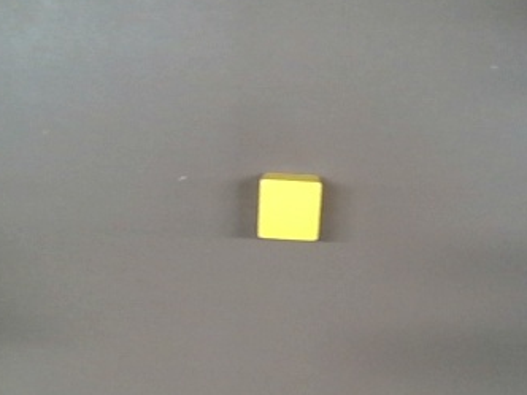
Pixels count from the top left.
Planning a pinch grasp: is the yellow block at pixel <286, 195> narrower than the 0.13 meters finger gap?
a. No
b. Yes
b
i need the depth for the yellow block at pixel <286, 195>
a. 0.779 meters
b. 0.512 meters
b
